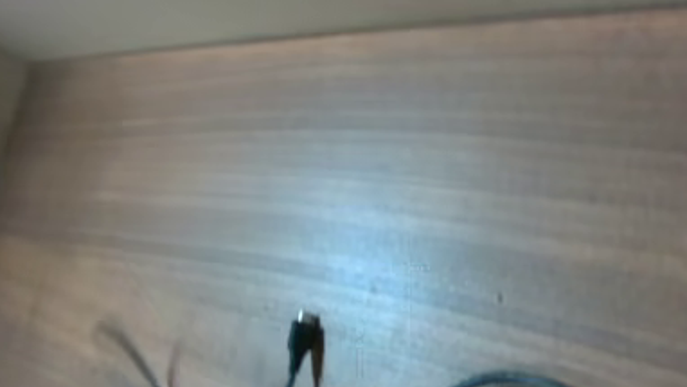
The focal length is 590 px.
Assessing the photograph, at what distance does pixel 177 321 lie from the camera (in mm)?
579

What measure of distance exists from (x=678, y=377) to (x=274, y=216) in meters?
0.350

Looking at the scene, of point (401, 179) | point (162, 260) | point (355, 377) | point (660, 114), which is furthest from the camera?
point (162, 260)

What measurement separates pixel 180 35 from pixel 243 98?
12.9cm

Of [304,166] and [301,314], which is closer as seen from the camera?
[301,314]

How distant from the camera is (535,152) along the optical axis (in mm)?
419

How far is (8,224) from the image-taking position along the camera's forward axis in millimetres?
849

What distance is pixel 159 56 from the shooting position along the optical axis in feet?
2.453

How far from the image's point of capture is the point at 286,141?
1.863 ft

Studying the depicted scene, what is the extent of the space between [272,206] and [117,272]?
9.11 inches

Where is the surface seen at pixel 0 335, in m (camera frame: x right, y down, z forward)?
(-0.459, 0.190, 0.766)

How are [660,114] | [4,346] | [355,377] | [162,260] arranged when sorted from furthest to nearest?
[4,346], [162,260], [355,377], [660,114]

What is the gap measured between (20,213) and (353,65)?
1.879 feet

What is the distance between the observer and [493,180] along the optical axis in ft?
1.413

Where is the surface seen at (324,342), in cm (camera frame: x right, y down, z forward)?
(-1.5, 12.2, 47.0)

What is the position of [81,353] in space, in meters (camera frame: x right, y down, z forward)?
(-0.299, 0.183, 0.653)

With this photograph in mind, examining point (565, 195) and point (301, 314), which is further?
point (301, 314)

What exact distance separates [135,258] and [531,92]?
1.484 feet

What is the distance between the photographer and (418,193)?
0.464 metres

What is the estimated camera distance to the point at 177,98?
2.286 feet

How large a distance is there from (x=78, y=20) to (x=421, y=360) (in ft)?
1.956

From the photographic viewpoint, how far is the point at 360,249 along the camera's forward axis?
0.479m

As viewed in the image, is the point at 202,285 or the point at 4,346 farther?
the point at 4,346
